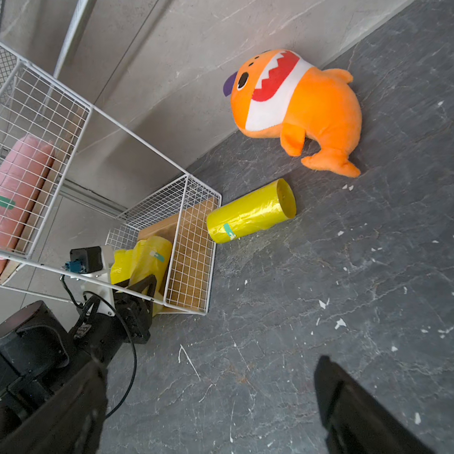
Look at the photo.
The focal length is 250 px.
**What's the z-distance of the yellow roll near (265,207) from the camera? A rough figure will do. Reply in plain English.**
32 centimetres or so.

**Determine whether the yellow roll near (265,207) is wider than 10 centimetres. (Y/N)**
N

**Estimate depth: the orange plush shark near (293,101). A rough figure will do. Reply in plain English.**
Roughly 32 centimetres.

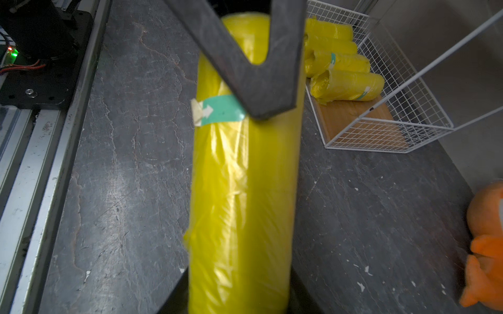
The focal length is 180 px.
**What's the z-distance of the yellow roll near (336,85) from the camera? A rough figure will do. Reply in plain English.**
31 centimetres or so.

